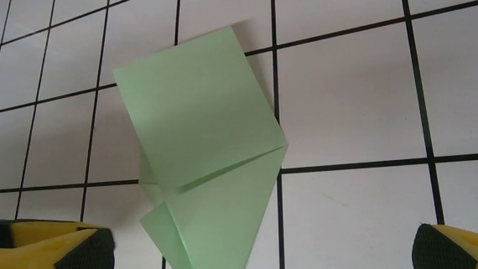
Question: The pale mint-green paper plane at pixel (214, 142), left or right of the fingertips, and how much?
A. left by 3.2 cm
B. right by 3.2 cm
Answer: A. left by 3.2 cm

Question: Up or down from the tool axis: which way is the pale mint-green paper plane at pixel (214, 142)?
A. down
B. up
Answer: A. down

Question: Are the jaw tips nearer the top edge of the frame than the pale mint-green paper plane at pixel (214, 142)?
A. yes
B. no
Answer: B. no

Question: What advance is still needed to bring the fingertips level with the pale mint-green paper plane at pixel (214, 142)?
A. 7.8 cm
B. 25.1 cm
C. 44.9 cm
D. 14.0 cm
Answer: D. 14.0 cm

